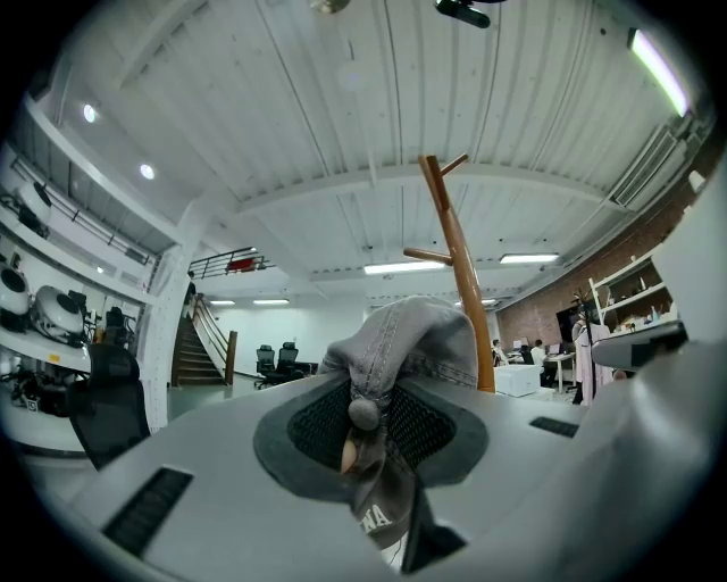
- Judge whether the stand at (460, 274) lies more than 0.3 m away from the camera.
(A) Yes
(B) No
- (B)
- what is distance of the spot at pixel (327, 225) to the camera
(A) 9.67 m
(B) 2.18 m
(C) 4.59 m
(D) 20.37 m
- (B)
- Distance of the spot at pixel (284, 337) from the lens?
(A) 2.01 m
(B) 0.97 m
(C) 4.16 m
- (C)
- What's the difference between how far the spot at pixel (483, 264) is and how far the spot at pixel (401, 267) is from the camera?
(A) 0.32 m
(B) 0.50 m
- (B)
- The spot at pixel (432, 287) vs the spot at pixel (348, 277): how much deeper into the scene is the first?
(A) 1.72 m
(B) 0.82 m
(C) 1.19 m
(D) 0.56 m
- (B)
